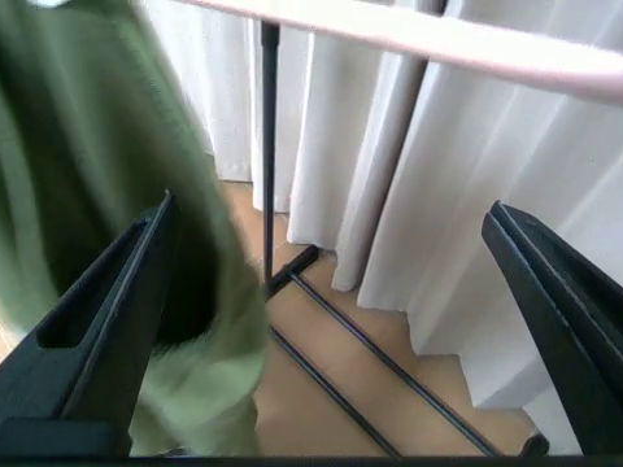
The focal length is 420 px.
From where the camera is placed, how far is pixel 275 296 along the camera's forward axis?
1156 millimetres

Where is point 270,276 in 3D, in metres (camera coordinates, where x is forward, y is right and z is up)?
(1.177, -0.112, -0.122)

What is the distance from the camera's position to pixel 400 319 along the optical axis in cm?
111.2

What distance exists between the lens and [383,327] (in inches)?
43.41

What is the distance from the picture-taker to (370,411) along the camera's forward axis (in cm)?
99.9

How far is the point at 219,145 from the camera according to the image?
1180 mm

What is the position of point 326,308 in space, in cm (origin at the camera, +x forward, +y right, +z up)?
(113.0, 4.2, -20.1)

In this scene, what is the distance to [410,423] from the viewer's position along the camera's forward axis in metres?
0.985

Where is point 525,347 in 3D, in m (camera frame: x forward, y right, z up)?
(0.803, 0.408, -0.217)

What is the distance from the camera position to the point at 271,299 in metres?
1.153

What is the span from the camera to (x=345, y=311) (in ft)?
3.699

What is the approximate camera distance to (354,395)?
101.9 cm

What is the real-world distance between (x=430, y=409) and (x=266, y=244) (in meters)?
0.597
